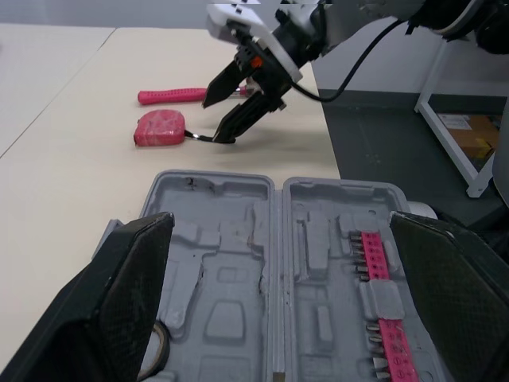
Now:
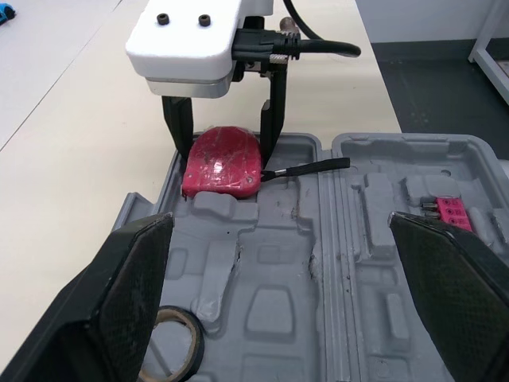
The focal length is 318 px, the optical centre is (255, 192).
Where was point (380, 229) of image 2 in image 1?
[316, 256]
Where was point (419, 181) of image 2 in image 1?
[349, 219]
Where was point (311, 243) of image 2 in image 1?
[261, 266]
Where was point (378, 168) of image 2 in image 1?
[320, 206]
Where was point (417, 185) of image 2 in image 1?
[347, 222]
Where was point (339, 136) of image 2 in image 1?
[289, 179]
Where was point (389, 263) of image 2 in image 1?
[322, 283]
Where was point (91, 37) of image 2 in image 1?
[74, 72]
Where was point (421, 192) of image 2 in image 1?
[350, 228]
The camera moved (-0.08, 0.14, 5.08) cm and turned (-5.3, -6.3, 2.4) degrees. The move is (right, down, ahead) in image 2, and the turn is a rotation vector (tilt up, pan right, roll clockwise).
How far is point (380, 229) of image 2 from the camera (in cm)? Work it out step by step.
Same point in image 1: (316, 256)
Lens distortion: small
Corrected for the turn = (316, 256) rotated by (5.3, 6.3, -2.4) degrees = (354, 224)
Shift in x = 354 − 380 = -26 px
Pixels from centre = 354 − 255 = 99 px
Depth = (focal length × move right − pixels from centre × move ahead) / shift = (318 × (-0.08) − 99 × 5.08) / (-26) = (-25.44 − 502.92) / (-26) = -528.36 / (-26) = 20.3 cm
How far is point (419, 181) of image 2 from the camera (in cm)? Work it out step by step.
Same point in image 1: (349, 219)
Lens distortion: small
Corrected for the turn = (349, 219) rotated by (5.3, 6.3, -2.4) degrees = (389, 185)
Shift in x = 389 − 419 = -30 px
Pixels from centre = 389 − 255 = 134 px
Depth = (focal length × move right − pixels from centre × move ahead) / shift = (318 × (-0.08) − 134 × 5.08) / (-30) = (-25.44 − 680.72) / (-30) = -706.16 / (-30) = 23.5 cm
